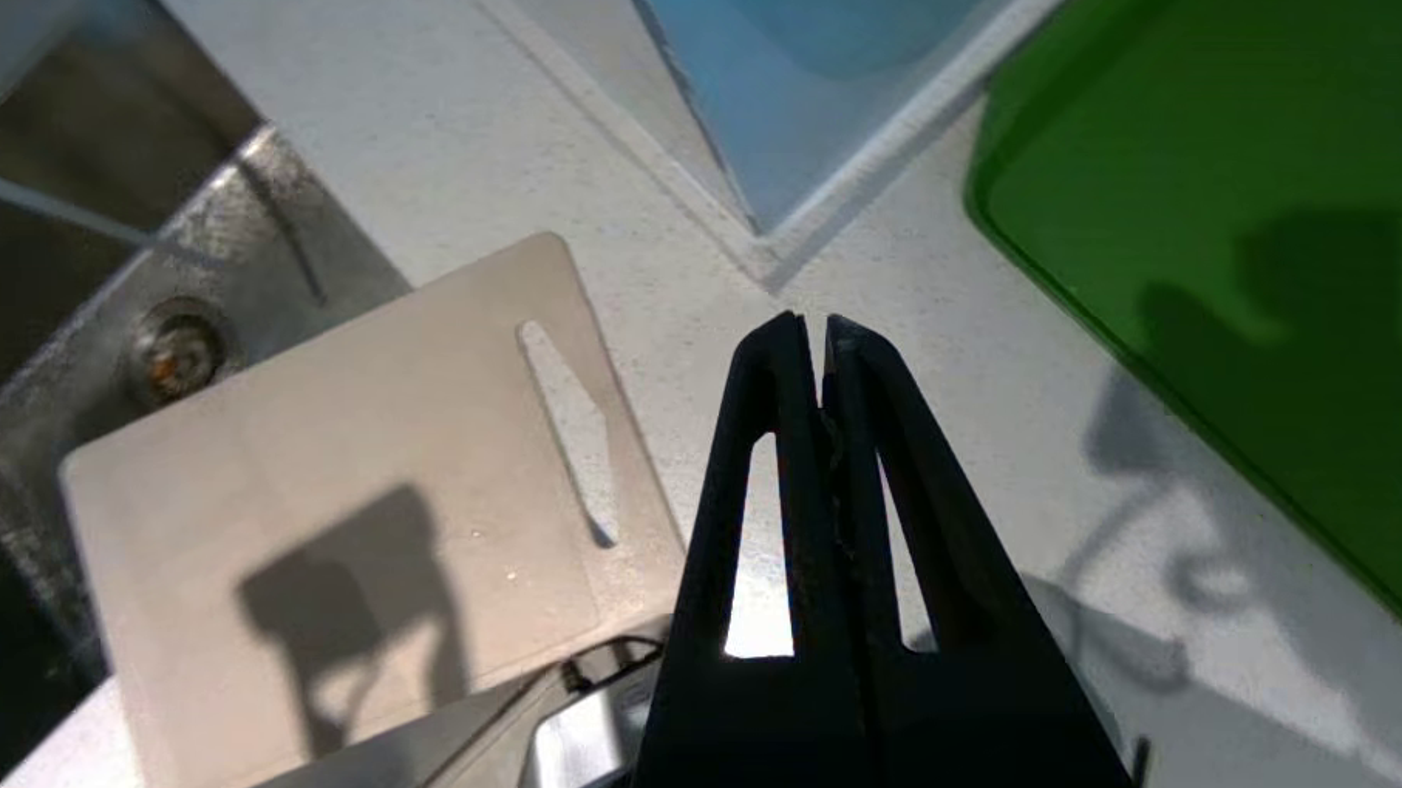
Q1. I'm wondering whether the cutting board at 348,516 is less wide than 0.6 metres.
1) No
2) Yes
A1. 2

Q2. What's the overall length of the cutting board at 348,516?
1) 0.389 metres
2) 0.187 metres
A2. 1

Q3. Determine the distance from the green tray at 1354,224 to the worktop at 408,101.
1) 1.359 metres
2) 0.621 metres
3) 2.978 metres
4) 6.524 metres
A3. 2

